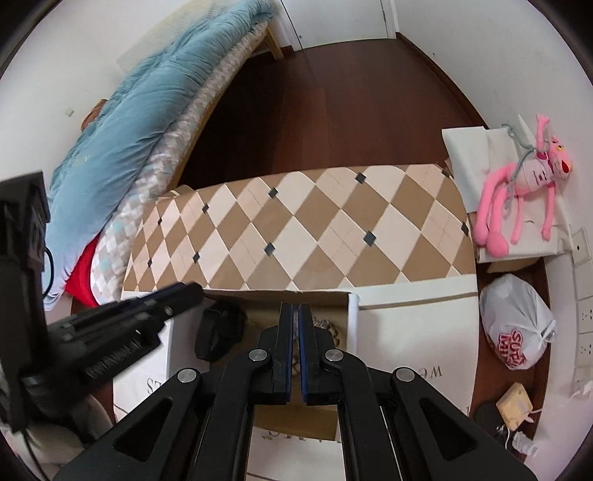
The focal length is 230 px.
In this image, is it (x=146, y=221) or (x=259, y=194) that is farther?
(x=146, y=221)

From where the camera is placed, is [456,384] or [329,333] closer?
[329,333]

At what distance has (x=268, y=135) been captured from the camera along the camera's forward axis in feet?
3.439

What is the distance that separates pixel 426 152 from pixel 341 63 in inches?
40.59

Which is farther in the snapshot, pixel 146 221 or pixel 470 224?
pixel 470 224

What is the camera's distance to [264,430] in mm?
201

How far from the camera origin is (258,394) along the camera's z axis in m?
0.066

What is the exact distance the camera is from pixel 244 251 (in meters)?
0.291

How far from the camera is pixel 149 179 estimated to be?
1.537 ft

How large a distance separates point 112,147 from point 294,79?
132.8 cm

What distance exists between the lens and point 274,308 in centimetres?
24.5

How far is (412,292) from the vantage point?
0.689ft

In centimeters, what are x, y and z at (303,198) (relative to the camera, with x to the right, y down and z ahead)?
(1.1, -6.9, 29.0)

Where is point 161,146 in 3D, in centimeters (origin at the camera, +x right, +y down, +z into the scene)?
(-36.2, -28.6, 49.7)

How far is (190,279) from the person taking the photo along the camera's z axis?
306 mm

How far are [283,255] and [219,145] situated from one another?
1142mm

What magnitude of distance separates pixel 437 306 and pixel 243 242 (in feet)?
0.804

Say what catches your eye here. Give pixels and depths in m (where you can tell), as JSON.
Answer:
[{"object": "blue quilt", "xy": [130, 130], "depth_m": 0.385}, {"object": "white bag", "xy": [515, 326]}, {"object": "pink plush toy", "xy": [519, 185]}]
